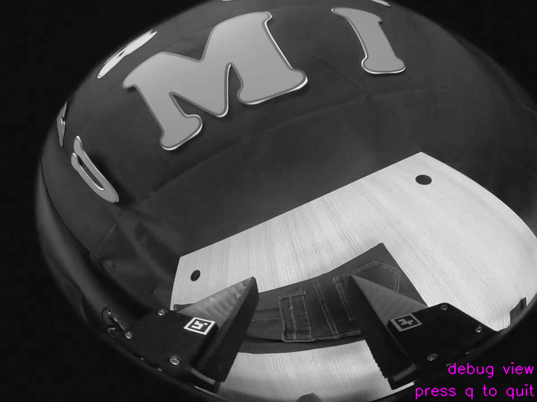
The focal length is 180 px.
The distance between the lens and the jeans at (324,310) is 10 in.
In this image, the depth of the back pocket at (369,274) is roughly 11 in.
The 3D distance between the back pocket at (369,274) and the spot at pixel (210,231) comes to 21 in.
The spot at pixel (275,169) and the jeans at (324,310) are 15 in apart.
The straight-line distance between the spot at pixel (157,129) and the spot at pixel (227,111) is 7 in.
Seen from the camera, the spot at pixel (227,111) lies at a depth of 13 in.
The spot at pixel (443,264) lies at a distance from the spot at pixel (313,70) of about 21 in.
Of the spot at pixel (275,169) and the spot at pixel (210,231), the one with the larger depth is the spot at pixel (210,231).
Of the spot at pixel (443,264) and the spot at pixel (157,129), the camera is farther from the spot at pixel (157,129).
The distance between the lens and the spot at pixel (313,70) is 11 in.
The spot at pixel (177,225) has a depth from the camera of 22 in.
